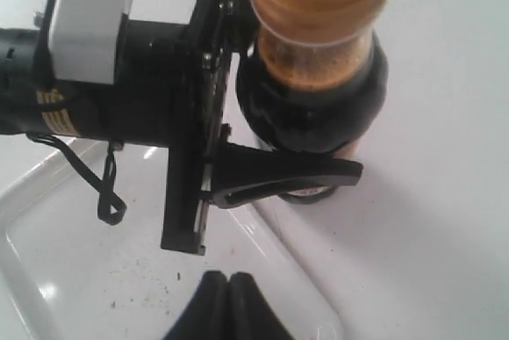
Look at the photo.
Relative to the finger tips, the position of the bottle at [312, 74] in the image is higher.
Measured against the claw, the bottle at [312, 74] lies right.
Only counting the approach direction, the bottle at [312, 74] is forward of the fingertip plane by 0.06 m.
